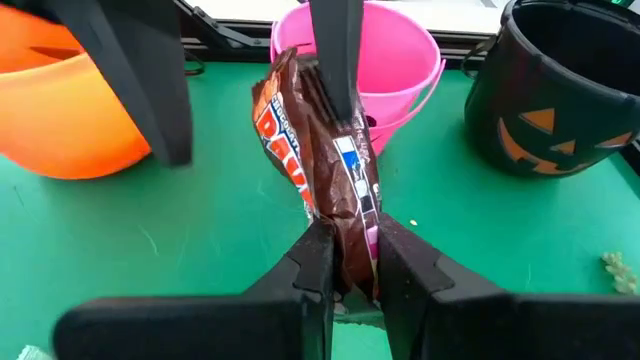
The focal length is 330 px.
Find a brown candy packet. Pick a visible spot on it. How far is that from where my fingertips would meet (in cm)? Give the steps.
Where the fingertips would meet: pixel (350, 233), depth ≈ 10.9 cm
Brown candy packet: pixel (318, 150), depth ≈ 9.8 cm
Ahead = object depth − fingertip depth = 9.8 − 10.9 = -1.1 cm
Right of the fingertips ≈ -1.1 cm
Down from the fingertips ≈ -2.7 cm
Distance = √(ahead² + right² + down²) = √((-1.1)² + (-1.1)² + (-2.7)²) = 3.1 cm
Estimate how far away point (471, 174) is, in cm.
36.2
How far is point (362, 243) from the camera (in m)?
0.093
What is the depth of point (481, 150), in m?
0.381
